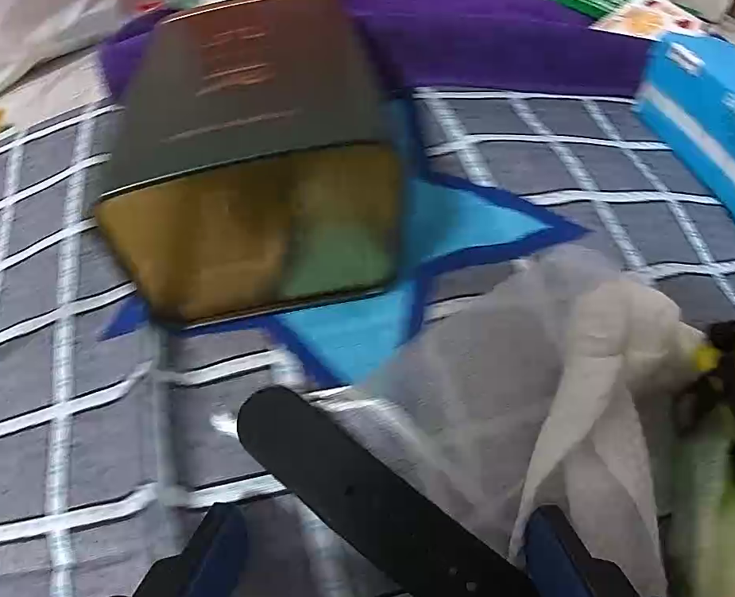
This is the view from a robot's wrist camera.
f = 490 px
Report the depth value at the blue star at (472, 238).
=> About 0.167 m.
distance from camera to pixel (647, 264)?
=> About 0.160 m.
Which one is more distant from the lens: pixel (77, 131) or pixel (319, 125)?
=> Pixel (77, 131).
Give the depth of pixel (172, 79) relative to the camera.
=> About 0.129 m.
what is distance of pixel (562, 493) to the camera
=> About 0.099 m.
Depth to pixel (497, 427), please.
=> About 0.125 m.
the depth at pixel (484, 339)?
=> About 0.142 m.
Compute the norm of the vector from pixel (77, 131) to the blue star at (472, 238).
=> About 0.197 m.
